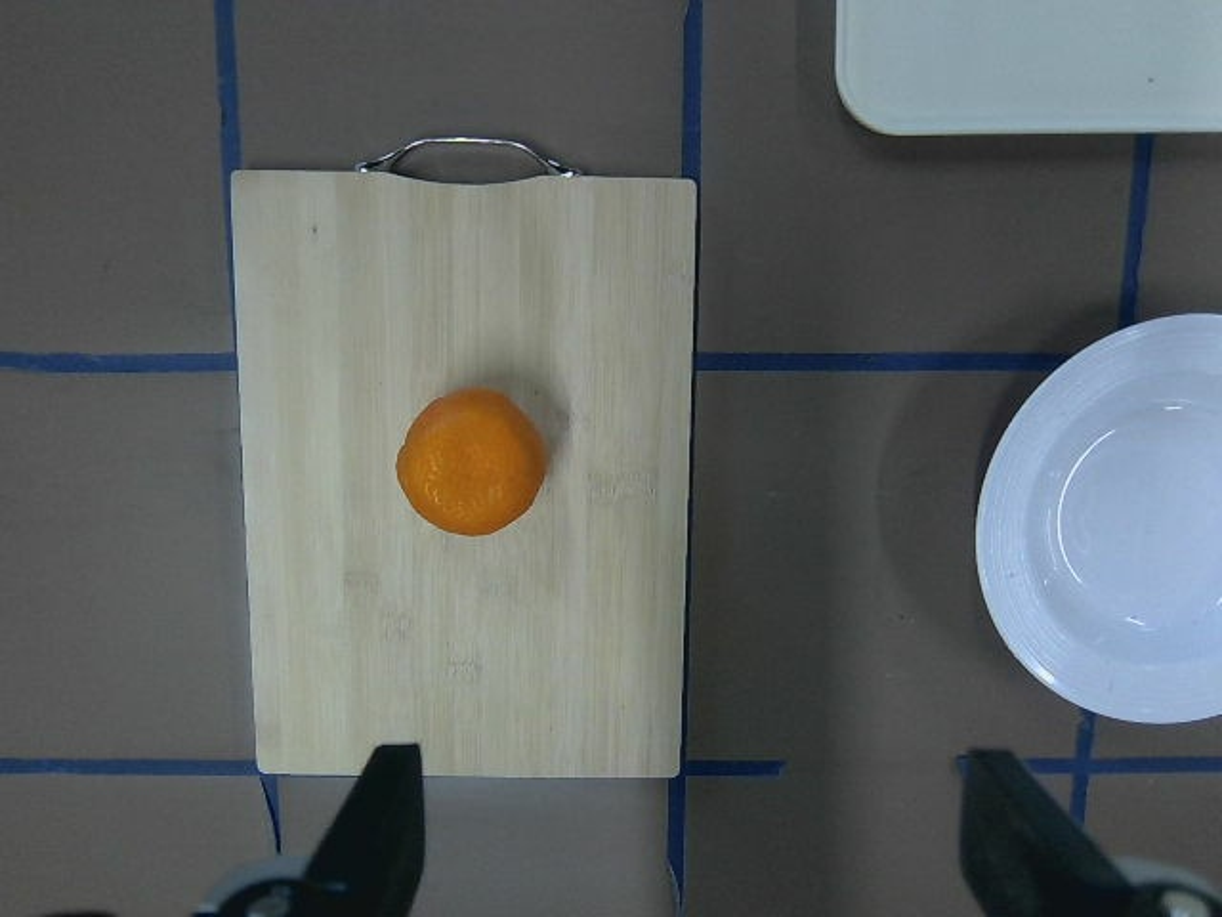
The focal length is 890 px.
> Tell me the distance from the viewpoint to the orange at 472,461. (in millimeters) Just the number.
420
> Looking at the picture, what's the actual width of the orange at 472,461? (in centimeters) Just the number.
7.3
